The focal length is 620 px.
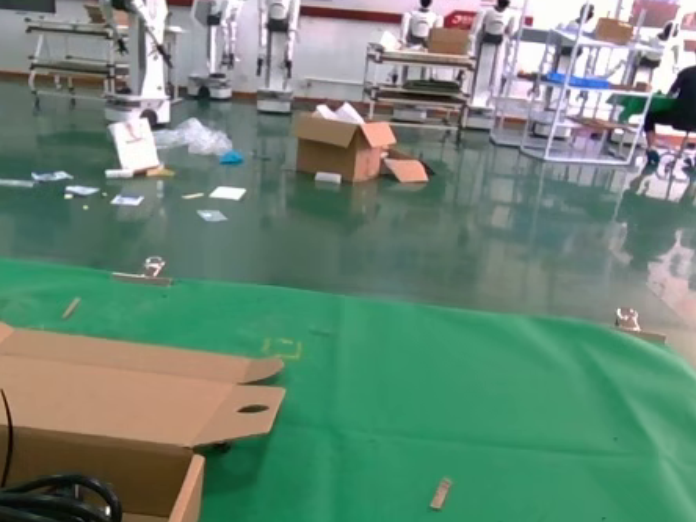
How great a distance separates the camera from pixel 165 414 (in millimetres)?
435

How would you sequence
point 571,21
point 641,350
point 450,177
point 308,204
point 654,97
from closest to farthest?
point 641,350 → point 308,204 → point 450,177 → point 654,97 → point 571,21

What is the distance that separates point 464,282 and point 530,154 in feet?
9.973

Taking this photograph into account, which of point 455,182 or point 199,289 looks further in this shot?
point 455,182

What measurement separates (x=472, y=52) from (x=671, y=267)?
116.97 inches

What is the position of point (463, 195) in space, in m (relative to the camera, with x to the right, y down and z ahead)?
(0.784, -0.447, 4.314)

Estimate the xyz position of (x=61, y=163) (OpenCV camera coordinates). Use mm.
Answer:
(-1874, -638, 3953)

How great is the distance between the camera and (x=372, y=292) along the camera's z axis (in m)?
2.739

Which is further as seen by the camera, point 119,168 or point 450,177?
point 450,177

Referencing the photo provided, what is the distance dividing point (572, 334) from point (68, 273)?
1.958 feet

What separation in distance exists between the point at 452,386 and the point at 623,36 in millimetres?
5467

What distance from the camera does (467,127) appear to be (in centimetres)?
609.7

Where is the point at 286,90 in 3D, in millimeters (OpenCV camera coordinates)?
(-609, -1655, 6068)

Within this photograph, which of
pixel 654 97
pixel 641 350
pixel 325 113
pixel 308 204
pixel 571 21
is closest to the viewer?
pixel 641 350

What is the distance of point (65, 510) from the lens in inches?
13.02

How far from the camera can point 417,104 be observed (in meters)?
5.877

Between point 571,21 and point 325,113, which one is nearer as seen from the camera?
point 325,113

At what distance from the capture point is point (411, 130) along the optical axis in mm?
6147

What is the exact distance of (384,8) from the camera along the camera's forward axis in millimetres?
5889

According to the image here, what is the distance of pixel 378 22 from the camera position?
233.92 inches

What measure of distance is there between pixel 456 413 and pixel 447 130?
5.969 m

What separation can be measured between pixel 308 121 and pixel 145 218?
152.2 centimetres

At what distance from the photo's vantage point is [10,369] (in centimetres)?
49.8
